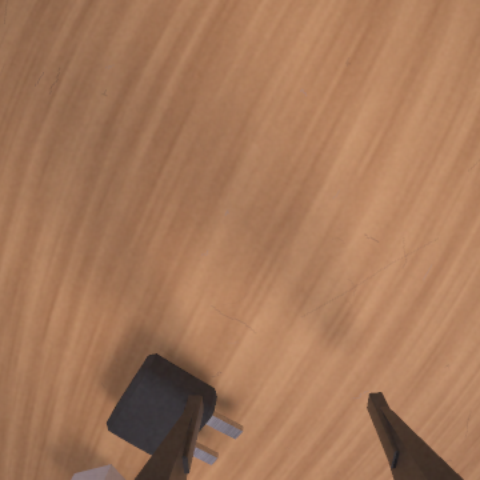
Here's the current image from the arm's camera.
The gripper's remaining advance to be level with point <148, 59> is 21 mm.
In the eye-in-hand camera, the up/down gap between the gripper's aim and the charger is 5 mm down.
Centering the tool tip on the charger calls for a sideways translation of 50 mm left.
